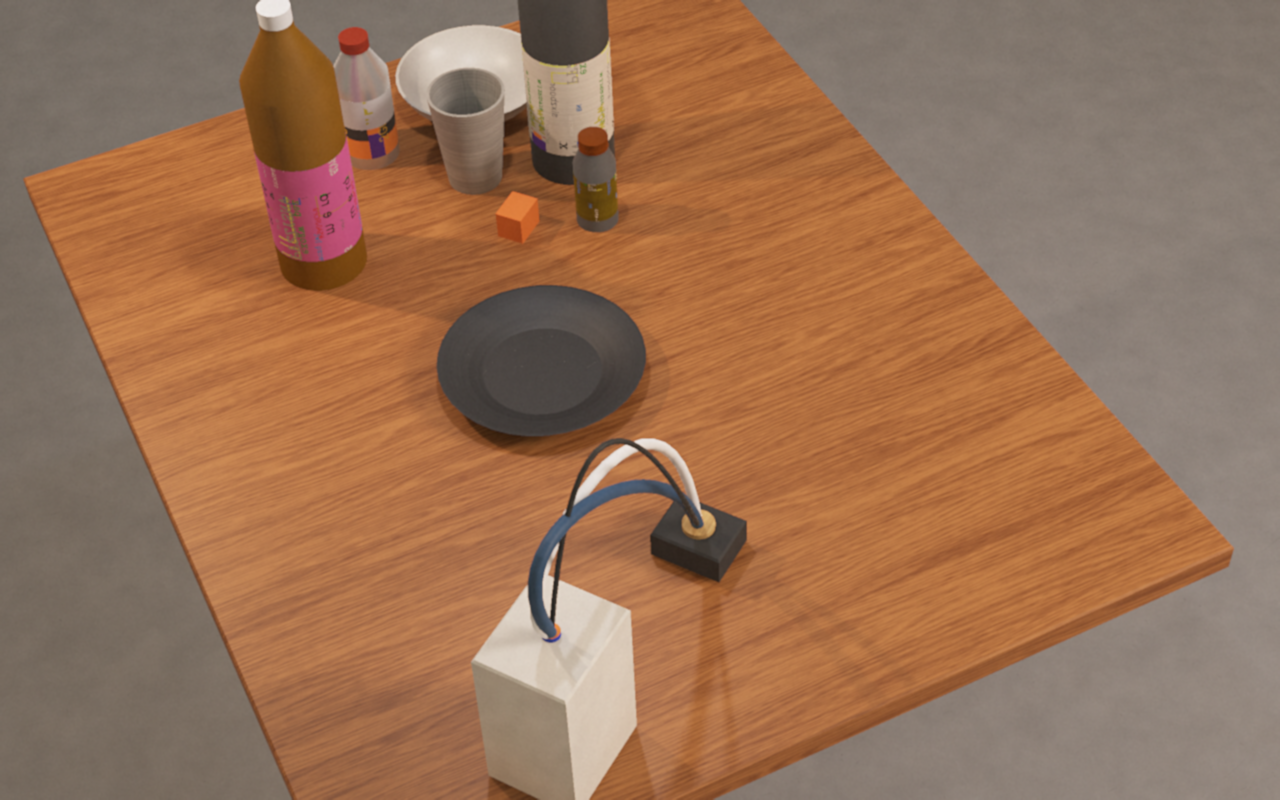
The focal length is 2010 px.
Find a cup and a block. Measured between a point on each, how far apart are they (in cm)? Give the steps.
Cup: at (469, 127), depth: about 200.7 cm
Block: at (517, 217), depth: about 201.4 cm
Offset in the image plane: about 10.1 cm
Depth offset = 201.4 - 200.7 = 0.7 cm
Straight-line distance = sqrt(offset in the image plane^2 + depth offset^2) = sqrt(10.1^2 + 0.7^2) = 10.1 cm
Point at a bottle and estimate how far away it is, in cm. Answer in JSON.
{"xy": [365, 102], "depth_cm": 205.1}
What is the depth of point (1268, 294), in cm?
318.1
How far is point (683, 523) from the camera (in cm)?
173.2
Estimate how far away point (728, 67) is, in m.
2.216
